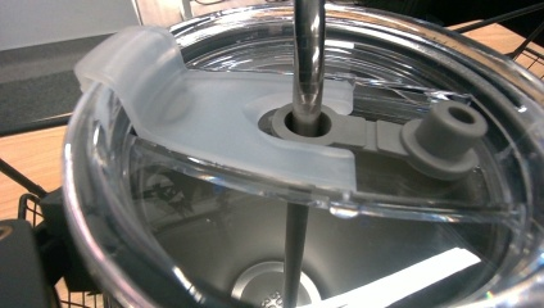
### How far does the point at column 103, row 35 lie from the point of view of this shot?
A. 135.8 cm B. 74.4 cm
A.

